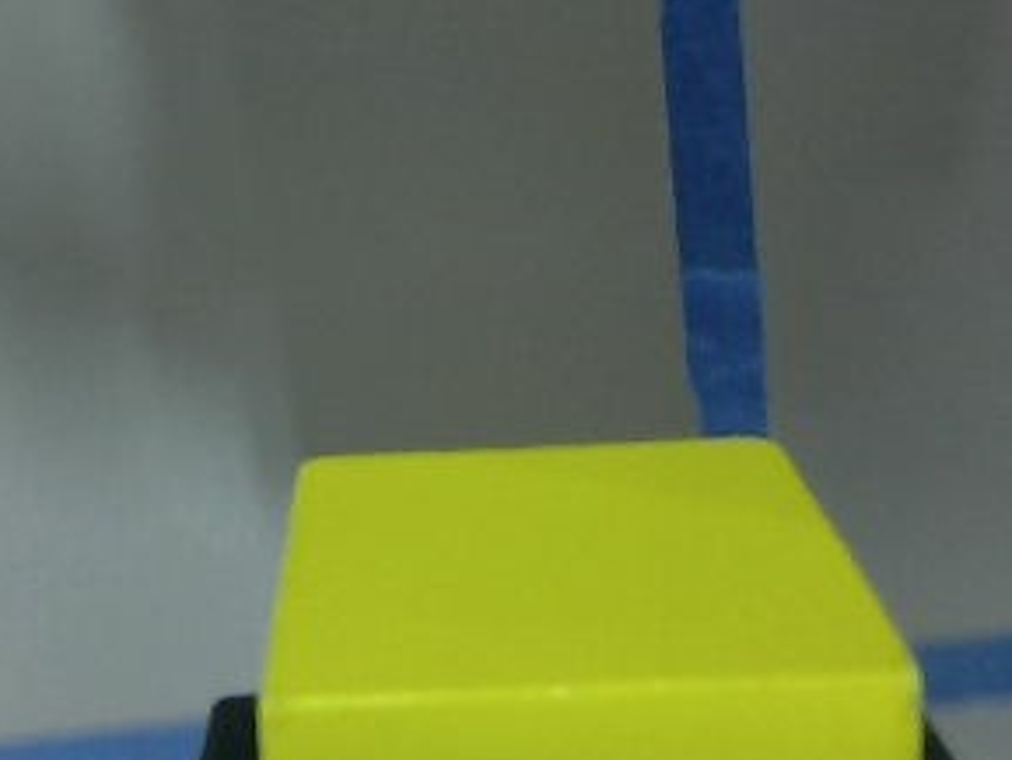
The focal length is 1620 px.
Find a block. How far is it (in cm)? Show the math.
Position in the image: (590, 705)
Edge pixels: (264, 738), (922, 738)
Apparent span = 922 - 264 = 658 px
Actual span ≈ 4.9 cm
Distance = focal length × actual span / apparent span = 1620 × 4.9 / 658 = 12.1 cm
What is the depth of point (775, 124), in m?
0.203
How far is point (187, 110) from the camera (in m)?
0.200
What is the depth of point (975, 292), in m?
0.209
